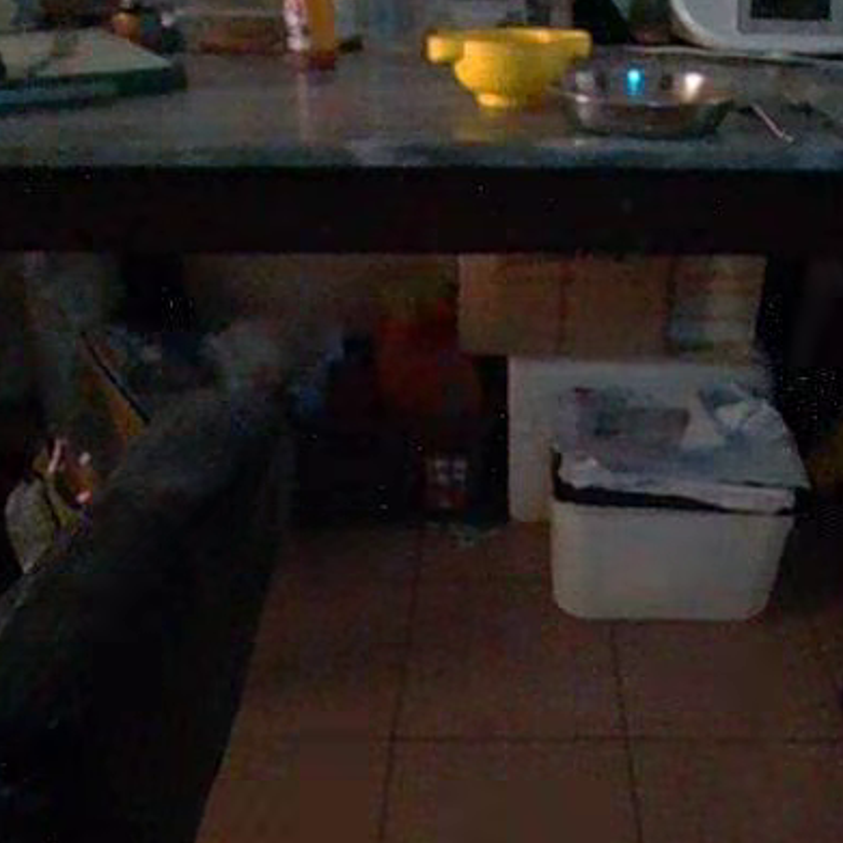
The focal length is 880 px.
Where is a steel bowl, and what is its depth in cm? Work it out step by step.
Pixel: (691, 108)
Opposite edges: (563, 100), (734, 100)
Span in pixels = 734 - 563 = 171 px
True span ≈ 12.6 cm
Depth = focal length * true span / span in pixels = 880 * 12.6 / 171 = 64.8 cm
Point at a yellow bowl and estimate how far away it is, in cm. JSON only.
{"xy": [509, 67], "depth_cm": 71.7}
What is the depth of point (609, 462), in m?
1.059
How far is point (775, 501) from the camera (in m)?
1.045
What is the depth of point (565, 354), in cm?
122.3
